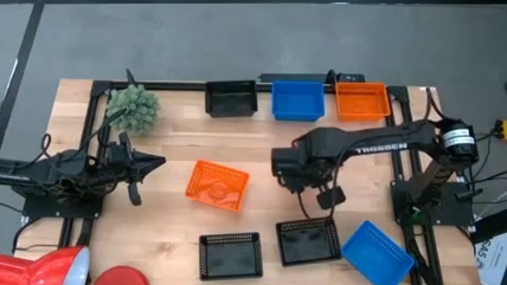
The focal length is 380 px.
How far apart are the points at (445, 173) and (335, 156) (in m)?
0.256
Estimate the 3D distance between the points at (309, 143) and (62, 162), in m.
0.516
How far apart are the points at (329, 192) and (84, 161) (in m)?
0.547
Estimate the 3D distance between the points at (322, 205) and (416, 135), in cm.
28.5
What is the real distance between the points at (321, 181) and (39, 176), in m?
0.648
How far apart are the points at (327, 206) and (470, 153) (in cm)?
31.6
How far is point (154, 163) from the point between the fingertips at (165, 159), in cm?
3.0
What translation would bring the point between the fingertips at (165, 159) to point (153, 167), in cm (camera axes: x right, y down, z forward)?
-2.6, 2.0, -1.1
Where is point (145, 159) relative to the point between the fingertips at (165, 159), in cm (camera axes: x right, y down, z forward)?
-4.5, 0.0, -1.6
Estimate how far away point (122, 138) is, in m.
0.906
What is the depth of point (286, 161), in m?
0.795
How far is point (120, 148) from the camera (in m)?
0.841
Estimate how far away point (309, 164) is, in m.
0.740
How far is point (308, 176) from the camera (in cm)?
85.5
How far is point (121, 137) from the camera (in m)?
0.908
